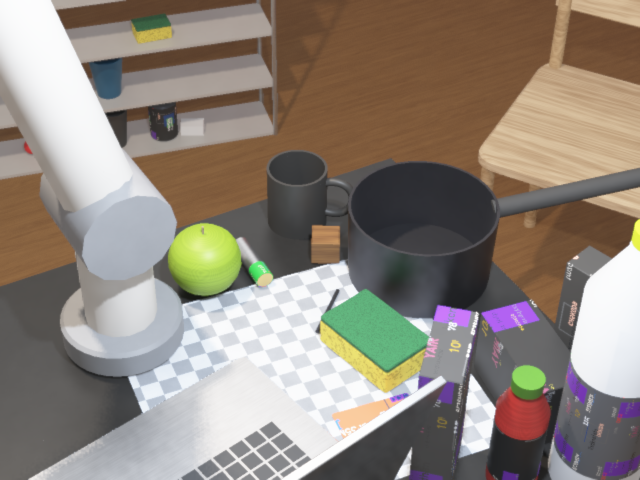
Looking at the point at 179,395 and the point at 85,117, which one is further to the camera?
the point at 179,395

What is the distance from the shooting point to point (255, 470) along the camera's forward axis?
115.4 cm

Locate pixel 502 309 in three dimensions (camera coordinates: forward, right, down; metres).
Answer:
(1.230, 0.188, 0.072)

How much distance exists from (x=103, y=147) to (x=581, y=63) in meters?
2.633

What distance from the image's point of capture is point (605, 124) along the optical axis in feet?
8.126

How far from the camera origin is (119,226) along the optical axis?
1.143 meters

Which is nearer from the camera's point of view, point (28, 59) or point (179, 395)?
point (28, 59)

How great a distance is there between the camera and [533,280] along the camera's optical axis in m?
2.792

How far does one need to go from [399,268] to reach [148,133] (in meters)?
2.019

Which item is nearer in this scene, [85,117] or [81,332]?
[85,117]

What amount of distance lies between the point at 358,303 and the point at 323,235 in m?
0.125

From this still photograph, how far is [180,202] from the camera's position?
299.8 centimetres

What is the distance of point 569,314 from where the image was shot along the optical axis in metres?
1.183

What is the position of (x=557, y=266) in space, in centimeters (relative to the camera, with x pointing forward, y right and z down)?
(283.0, 56.4, 6.3)

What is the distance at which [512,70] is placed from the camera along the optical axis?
348.1 centimetres

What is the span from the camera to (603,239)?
2907mm

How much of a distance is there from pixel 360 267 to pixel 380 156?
6.036 feet
